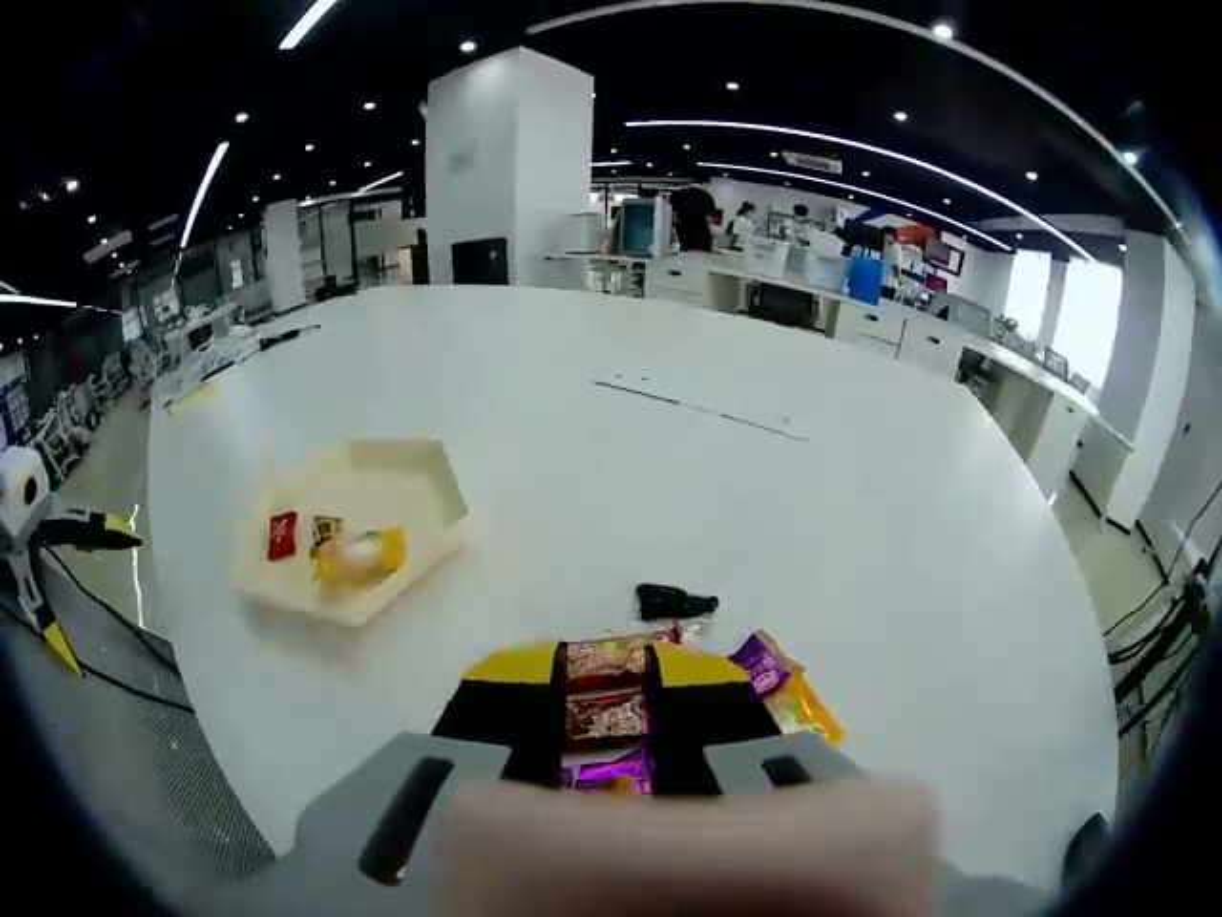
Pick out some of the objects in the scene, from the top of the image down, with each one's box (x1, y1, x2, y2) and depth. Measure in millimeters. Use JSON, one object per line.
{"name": "black monitor", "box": [836, 220, 884, 256], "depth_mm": 4175}
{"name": "black monitor", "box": [451, 237, 510, 285], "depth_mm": 2517}
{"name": "blue bin", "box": [848, 256, 882, 306], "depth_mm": 1764}
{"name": "beige hexagonal tray", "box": [233, 439, 468, 627], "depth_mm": 330}
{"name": "red candy packet", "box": [267, 510, 298, 562], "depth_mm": 252}
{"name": "yellow wrapped snack", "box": [313, 527, 407, 586], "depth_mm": 231}
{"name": "red candy packet", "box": [565, 629, 680, 693], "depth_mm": 199}
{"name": "purple candy wrapper", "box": [727, 634, 790, 699], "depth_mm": 200}
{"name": "yellow snack packet", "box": [764, 671, 844, 745], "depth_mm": 170}
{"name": "red candy packet", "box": [565, 690, 645, 745], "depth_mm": 171}
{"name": "purple candy wrapper", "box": [573, 747, 651, 795], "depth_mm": 146}

